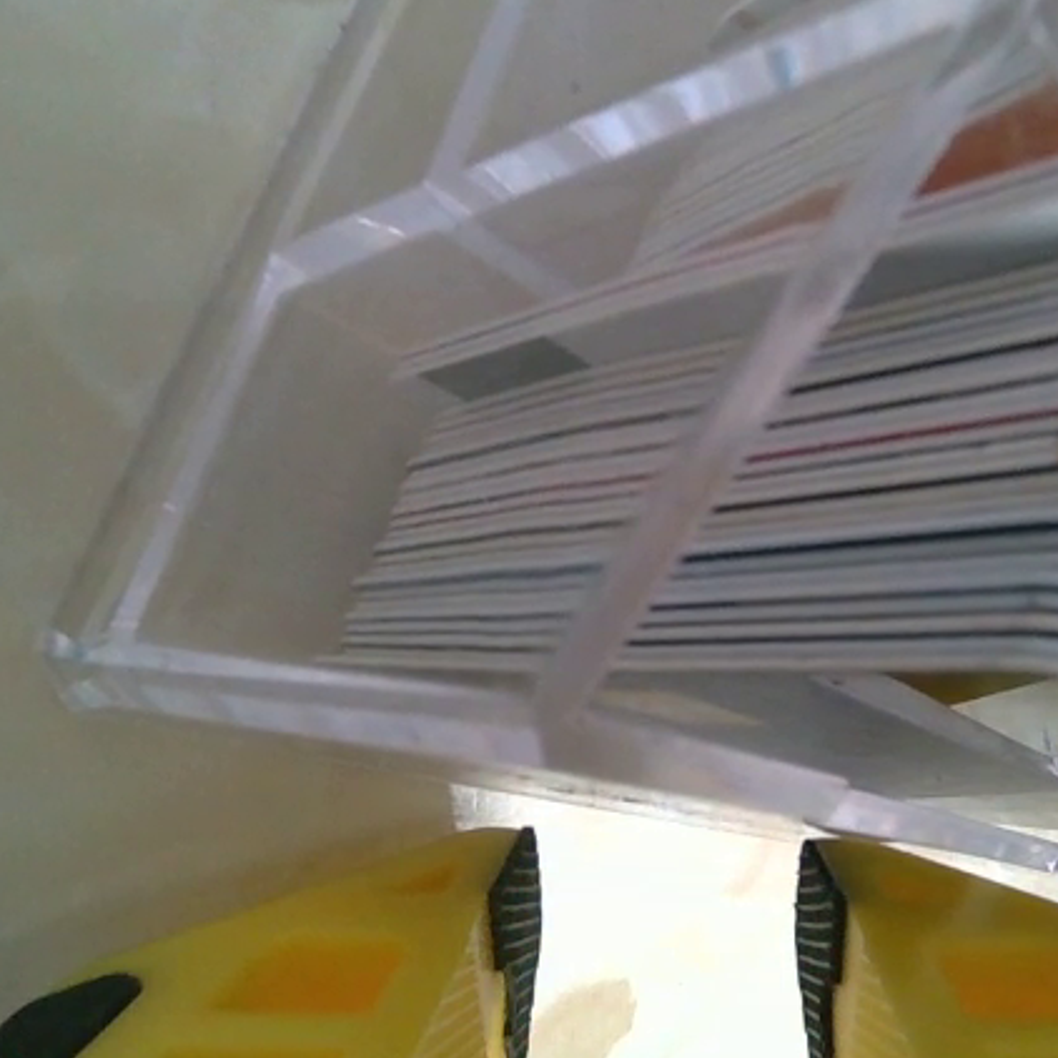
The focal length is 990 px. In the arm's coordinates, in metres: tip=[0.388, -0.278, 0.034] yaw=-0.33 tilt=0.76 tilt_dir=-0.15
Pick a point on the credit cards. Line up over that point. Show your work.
Credit cards: pixel (931, 512)
Going straight down, the gripper lands at: (569, 806)
Offset right in the picture ≈ -0.015 m (as if seen from straight overhead; perspective puts the point's pixel right of the landing spot)
Offset up in the picture ≈ 0.049 m
Picture right, in the arm's axes = (cos(yaw), sin(yaw)) = (cos(-0.33), sin(-0.33)) = (0.946, -0.324)
Picture up, in the arm's axes = (-sin(yaw), cos(yaw)) = (0.324, 0.946)
Move = offset right * picture right + offset up * picture up = -0.015 * (0.946, -0.324) + 0.049 * (0.324, 0.946) = (0.002, 0.051) m
Target = tip + move = (0.388, -0.278) + (0.002, 0.051) = (0.390, -0.227) m
Distance to move = sqrt(0.002^2 + 0.051^2) = 0.051 m
Lined up to begin with (within 0.02 m)? 0.051 >= 0.02, so no
